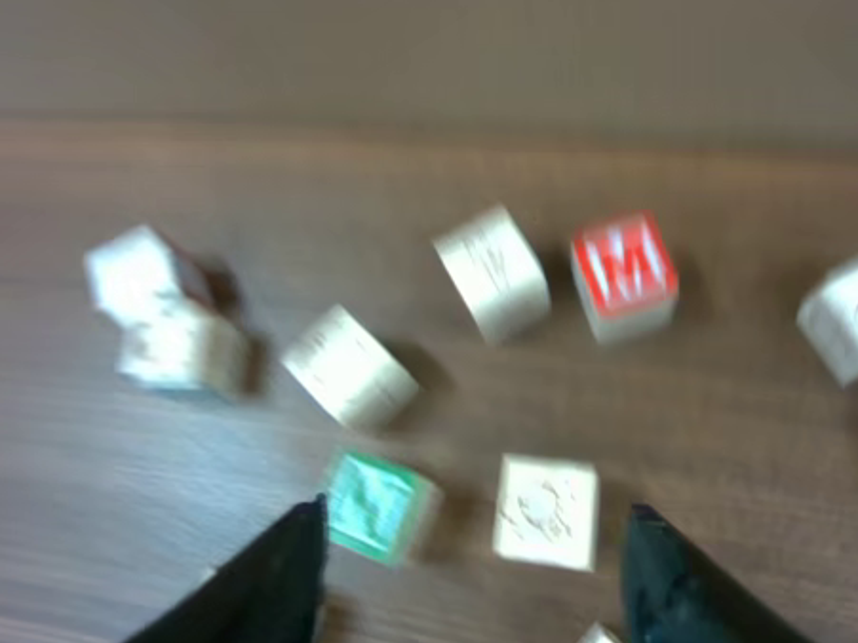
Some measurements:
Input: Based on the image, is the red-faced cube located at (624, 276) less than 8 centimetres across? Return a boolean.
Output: True
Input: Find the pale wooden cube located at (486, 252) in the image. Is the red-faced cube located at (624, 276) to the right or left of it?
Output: right
